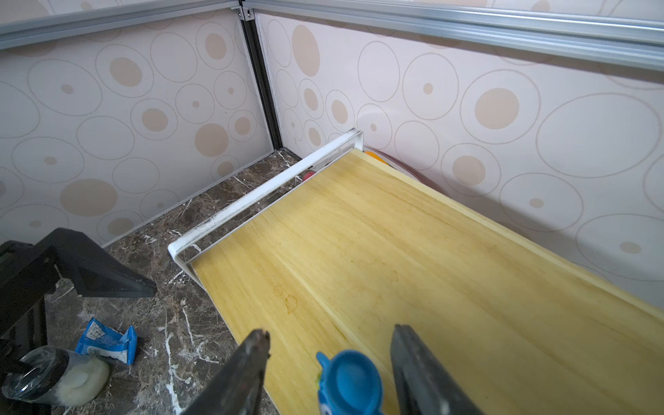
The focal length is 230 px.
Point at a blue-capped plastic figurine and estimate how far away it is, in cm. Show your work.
Position in the image: (350, 382)
Edge pixels: (318, 383), (381, 381)
Size in the image = sqrt((381 - 318)^2 + (383 - 381)^2) = 63 px
Physical size: about 2.5 cm
Distance from the camera = focal length * physical size / size in the image = 230 * 2.5 / 63 = 9.1 cm
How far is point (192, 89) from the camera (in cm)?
65.0
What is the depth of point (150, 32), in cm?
53.9
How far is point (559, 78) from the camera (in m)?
0.282
